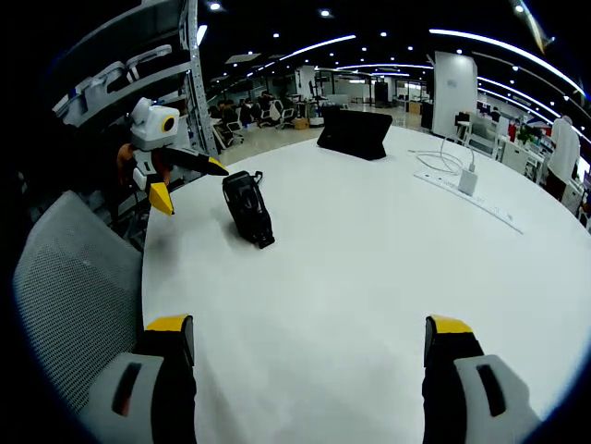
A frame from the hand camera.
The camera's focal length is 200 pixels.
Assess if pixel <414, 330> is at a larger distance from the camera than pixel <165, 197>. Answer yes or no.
No

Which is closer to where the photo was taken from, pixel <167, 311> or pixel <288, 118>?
pixel <167, 311>

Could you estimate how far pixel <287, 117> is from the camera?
Maybe 4554 millimetres.

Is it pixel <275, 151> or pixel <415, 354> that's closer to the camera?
Pixel <415, 354> sits closer.

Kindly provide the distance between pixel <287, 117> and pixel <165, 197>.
I'd say 5229 millimetres.

